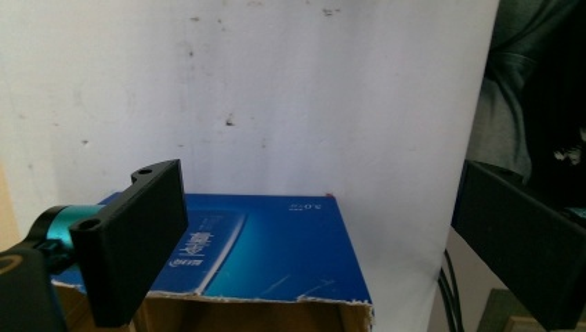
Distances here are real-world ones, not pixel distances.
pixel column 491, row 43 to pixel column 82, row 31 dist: 0.51 metres
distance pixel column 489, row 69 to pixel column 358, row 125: 0.26 metres
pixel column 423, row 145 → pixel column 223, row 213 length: 0.23 metres
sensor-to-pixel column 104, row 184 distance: 0.34 metres
